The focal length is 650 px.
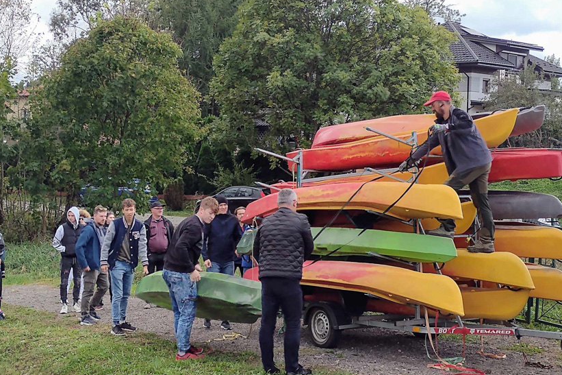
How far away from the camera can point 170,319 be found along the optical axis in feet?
33.6

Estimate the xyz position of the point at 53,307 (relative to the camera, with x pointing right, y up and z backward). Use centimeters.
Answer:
(-413, -218, -1181)

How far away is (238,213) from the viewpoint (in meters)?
10.9

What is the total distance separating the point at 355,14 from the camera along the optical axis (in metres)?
22.9

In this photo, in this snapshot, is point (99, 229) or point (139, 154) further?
point (139, 154)

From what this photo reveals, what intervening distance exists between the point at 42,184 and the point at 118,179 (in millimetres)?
2441

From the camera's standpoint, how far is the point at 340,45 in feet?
75.6

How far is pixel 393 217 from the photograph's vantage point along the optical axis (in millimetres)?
7957

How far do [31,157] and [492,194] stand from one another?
14821mm

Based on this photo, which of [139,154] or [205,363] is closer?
[205,363]

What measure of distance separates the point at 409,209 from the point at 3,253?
621cm

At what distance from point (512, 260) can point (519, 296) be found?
42 cm

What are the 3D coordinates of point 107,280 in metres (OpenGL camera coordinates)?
(-2.78, -1.49, -10.40)

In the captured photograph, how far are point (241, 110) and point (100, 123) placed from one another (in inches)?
296

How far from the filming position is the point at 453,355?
26.6ft

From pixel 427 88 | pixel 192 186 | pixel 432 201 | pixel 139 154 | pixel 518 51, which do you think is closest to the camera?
pixel 432 201

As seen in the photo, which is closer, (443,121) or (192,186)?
(443,121)

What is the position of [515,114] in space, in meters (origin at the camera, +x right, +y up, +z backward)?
(2.88, 0.89, -8.02)

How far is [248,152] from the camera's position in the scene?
30.1 metres

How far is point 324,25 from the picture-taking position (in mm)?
23289

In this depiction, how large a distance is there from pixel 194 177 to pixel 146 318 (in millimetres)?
22102

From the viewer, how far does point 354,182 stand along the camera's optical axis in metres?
8.86

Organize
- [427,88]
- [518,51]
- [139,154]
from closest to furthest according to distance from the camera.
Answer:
1. [139,154]
2. [427,88]
3. [518,51]
